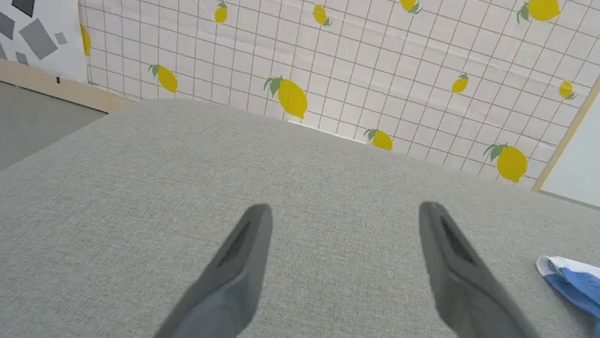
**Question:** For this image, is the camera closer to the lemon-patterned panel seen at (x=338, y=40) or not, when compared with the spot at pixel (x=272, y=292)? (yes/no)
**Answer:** no

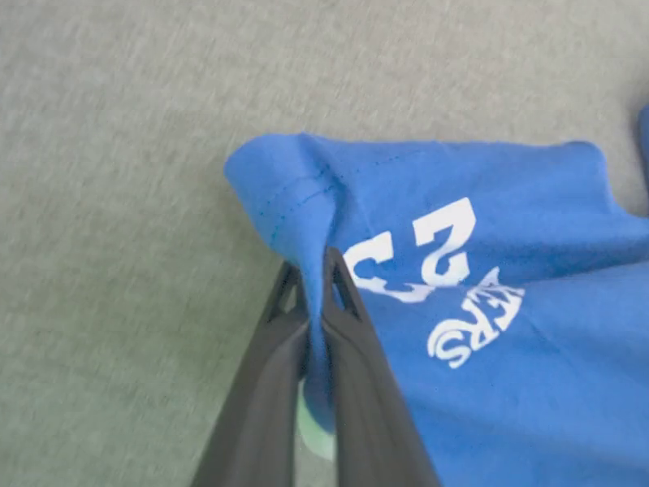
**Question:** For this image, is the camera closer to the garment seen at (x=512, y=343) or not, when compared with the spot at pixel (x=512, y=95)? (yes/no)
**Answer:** yes

